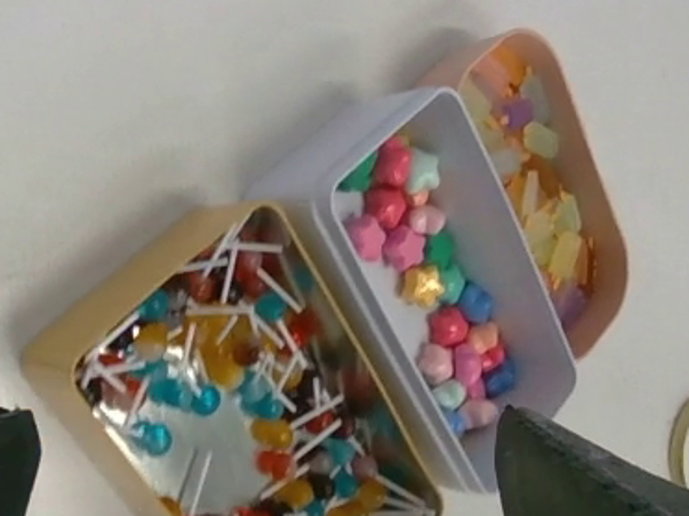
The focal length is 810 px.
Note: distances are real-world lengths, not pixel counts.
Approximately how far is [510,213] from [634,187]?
0.249 m

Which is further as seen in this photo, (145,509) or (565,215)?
(565,215)

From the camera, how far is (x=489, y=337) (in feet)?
1.522

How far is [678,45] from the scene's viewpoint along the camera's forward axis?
0.663m

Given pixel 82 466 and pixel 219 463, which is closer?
pixel 82 466

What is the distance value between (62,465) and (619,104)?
18.36 inches

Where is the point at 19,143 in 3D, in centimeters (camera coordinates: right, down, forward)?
(-13.0, -4.6, 31.4)

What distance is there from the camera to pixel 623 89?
609 millimetres

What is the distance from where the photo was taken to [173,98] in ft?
1.183

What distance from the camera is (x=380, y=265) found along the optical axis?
0.435 meters

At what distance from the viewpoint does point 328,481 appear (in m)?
0.398

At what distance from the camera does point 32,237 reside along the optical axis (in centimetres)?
31.6

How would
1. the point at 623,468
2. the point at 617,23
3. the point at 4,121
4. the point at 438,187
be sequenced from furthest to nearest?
the point at 617,23 > the point at 438,187 > the point at 4,121 > the point at 623,468

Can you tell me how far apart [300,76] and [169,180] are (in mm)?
94

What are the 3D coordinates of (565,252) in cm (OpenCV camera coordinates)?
(13.4, -0.2, 51.0)

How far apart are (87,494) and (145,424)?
0.126 ft

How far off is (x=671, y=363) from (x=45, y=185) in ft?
1.707

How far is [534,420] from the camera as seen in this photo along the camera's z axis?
13.2 cm

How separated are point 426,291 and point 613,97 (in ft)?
0.840

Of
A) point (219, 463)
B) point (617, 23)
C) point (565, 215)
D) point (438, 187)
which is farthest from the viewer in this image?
point (617, 23)

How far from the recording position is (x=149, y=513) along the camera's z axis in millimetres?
320

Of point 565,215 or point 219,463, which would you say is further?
point 565,215

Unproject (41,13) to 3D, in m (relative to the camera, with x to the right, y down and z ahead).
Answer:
(-0.122, -0.098, 0.321)
